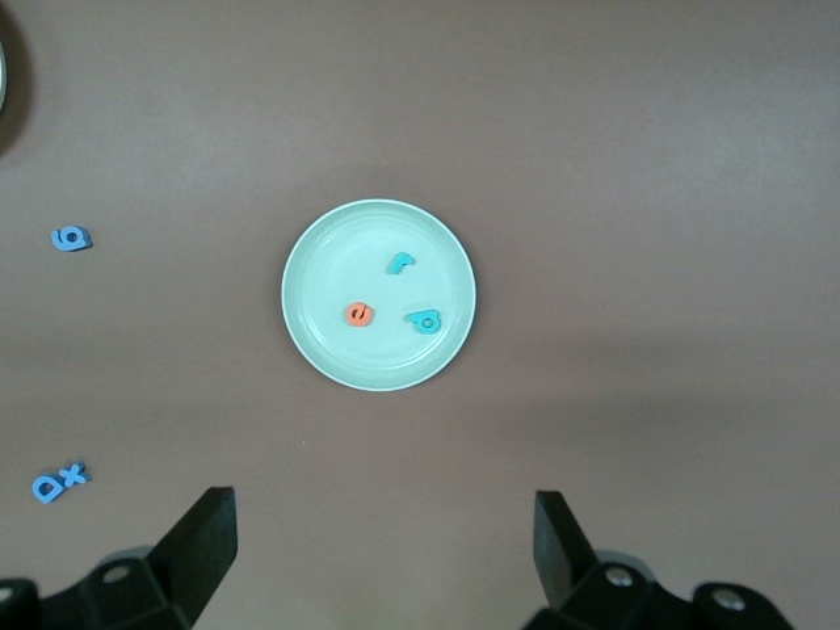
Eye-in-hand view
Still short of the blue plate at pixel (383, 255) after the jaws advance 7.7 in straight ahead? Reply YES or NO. YES
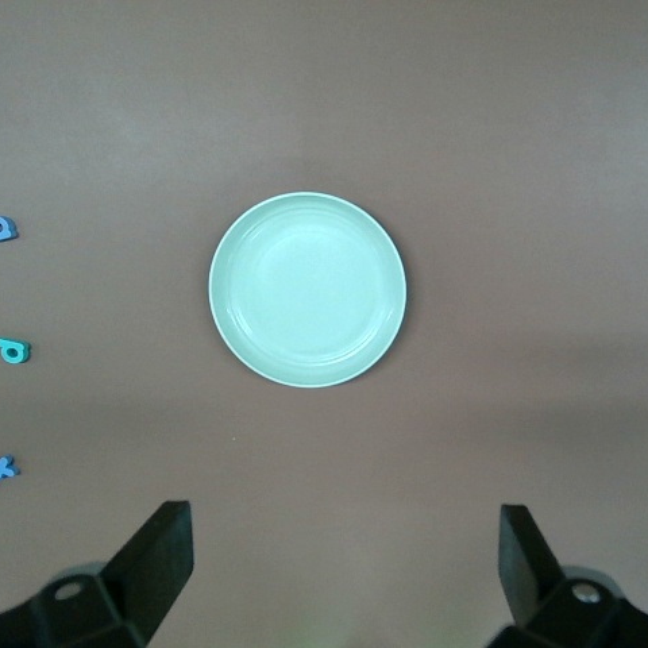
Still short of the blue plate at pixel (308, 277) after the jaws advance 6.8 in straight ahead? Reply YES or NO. YES
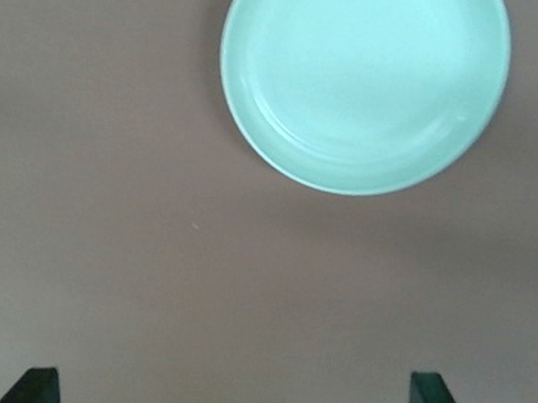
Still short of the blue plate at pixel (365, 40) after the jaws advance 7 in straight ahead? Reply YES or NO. YES
